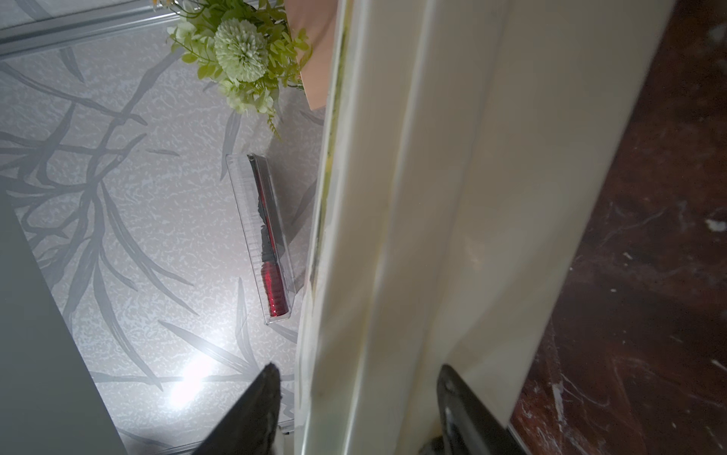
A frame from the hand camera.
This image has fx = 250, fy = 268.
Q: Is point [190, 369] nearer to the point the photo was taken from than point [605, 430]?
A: nope
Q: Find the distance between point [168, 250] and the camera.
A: 64.6 cm
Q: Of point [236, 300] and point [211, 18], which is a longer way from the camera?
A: point [236, 300]
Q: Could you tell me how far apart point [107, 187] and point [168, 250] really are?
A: 19.1 cm
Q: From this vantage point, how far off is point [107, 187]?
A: 60.9 cm
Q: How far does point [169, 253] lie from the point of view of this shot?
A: 64.8 cm
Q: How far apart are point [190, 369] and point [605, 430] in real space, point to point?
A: 86.6 cm
